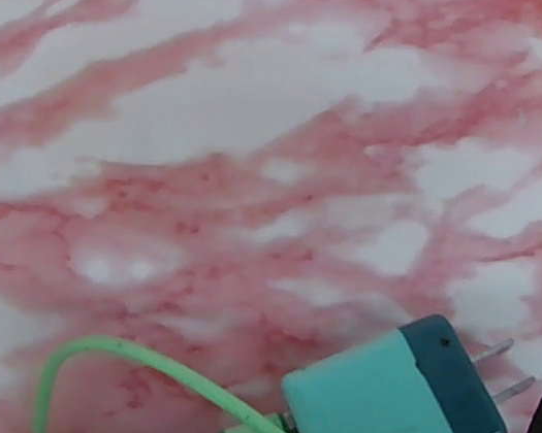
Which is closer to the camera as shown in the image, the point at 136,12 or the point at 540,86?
the point at 540,86

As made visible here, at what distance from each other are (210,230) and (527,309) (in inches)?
4.05

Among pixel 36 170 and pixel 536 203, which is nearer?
pixel 536 203

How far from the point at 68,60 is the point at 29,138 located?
0.046m

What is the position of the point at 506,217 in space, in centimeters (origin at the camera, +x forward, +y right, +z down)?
(21.8, 7.6, 0.2)

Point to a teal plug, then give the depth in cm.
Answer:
(394, 429), 15.4 cm

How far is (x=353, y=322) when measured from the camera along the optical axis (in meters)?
0.202

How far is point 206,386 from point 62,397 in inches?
1.79

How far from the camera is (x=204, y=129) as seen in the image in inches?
9.93

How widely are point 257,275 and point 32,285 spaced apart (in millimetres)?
73

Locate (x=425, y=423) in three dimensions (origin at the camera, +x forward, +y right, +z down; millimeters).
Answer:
(153, 36, 49)

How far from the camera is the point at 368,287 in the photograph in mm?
208

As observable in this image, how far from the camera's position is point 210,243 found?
222 millimetres

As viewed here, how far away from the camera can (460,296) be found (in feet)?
0.665

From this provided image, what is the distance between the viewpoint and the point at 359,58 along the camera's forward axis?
0.879 feet

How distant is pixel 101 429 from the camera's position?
18.6 centimetres

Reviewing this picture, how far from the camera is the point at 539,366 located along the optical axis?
18.6 cm
